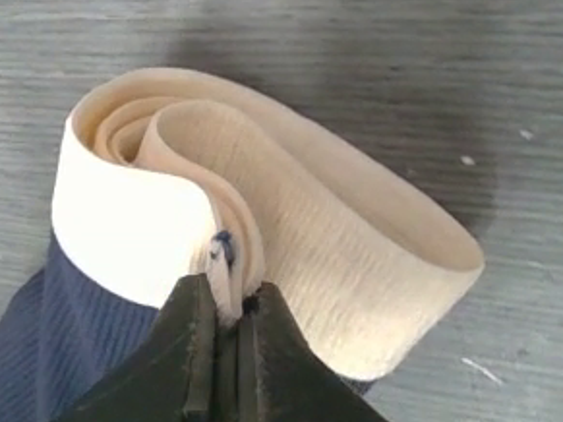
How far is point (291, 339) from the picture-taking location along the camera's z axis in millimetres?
113

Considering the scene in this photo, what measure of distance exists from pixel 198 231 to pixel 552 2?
69 mm

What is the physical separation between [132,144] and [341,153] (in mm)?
38

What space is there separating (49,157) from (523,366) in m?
0.115

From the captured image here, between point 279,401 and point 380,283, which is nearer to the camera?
point 279,401

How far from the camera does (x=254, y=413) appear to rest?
88 mm

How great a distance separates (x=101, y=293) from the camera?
15.5cm

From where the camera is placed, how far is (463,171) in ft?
0.520

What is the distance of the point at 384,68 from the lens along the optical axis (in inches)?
6.02

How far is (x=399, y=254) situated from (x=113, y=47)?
0.072m

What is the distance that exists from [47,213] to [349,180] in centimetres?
8.5

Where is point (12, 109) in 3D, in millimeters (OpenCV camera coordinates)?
(-61, -23, 187)

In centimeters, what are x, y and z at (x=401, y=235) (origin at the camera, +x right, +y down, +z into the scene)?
(2.1, 0.4, 15.2)

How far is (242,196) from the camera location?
0.147m

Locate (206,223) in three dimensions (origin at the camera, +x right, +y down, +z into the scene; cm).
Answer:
(-1.3, 0.2, 13.9)

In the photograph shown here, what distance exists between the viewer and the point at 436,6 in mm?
144

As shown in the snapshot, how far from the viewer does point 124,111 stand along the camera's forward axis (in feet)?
0.501

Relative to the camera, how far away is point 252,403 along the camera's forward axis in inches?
3.57
